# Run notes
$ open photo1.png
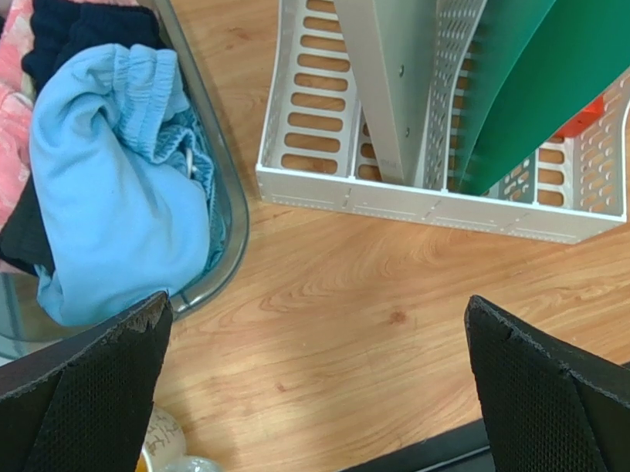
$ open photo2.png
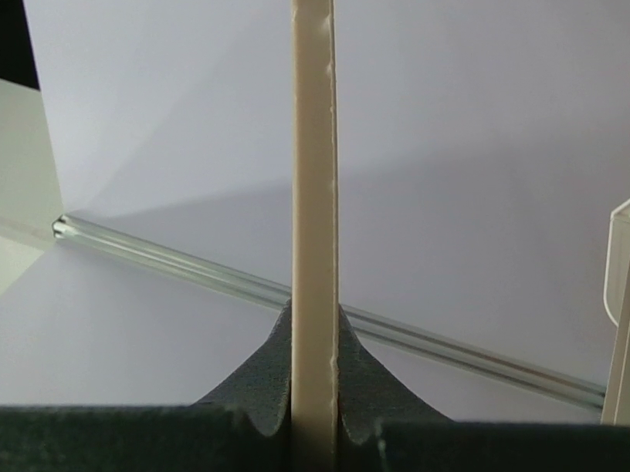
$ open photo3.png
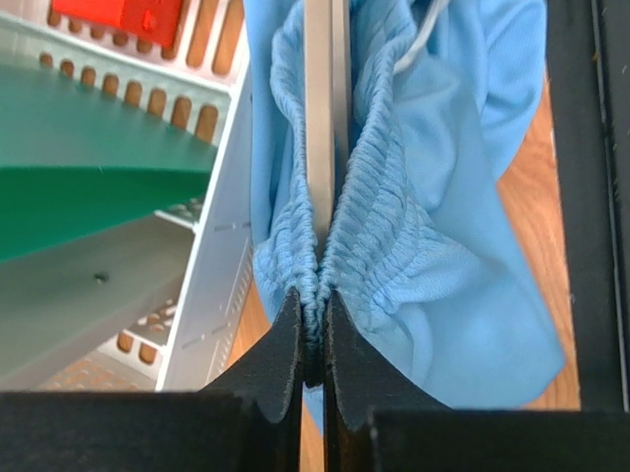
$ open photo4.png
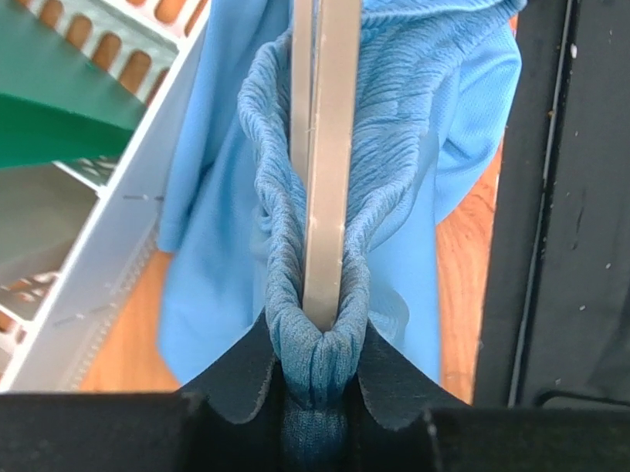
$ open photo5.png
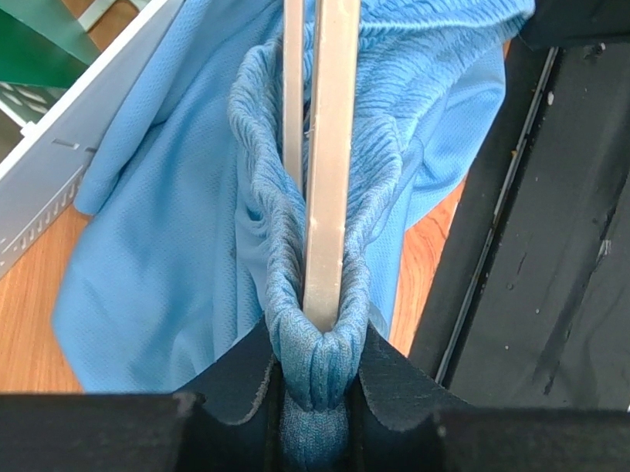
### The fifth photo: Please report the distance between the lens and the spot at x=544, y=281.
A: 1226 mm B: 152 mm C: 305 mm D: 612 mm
C

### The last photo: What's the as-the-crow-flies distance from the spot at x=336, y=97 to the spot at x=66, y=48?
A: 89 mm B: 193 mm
B

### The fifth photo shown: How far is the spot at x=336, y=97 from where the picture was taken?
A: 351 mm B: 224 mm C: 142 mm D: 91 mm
D

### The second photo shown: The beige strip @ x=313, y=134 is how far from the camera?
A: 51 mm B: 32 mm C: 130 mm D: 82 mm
D

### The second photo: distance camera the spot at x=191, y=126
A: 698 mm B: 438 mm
A

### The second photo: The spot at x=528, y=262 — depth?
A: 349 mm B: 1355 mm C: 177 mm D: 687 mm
D

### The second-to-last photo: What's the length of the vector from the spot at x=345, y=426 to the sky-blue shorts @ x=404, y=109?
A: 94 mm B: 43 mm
A

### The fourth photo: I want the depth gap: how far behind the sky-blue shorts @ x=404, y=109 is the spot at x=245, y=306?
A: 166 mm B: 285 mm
A

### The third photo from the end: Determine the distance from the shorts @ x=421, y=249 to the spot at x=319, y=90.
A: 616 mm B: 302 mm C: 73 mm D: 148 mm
C

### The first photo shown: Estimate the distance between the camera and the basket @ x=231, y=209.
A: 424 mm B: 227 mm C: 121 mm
A

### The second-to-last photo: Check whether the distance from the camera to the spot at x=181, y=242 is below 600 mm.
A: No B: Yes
B

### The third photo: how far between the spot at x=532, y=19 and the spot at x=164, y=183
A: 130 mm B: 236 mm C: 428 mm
B

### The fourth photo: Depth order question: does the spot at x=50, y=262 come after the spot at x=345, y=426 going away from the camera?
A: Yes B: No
A

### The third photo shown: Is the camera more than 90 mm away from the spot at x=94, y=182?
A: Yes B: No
A

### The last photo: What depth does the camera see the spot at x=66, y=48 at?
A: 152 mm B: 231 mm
B

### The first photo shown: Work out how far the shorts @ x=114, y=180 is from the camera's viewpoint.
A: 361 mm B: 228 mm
A

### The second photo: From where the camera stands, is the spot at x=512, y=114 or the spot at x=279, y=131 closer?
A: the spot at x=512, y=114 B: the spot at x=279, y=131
A

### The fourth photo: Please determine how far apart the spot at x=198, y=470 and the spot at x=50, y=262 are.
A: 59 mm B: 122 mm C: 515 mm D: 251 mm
D

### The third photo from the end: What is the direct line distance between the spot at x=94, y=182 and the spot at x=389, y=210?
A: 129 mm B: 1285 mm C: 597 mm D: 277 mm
A

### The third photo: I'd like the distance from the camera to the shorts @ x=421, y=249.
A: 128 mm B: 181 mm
B

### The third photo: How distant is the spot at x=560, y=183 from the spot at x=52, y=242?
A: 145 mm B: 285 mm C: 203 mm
B

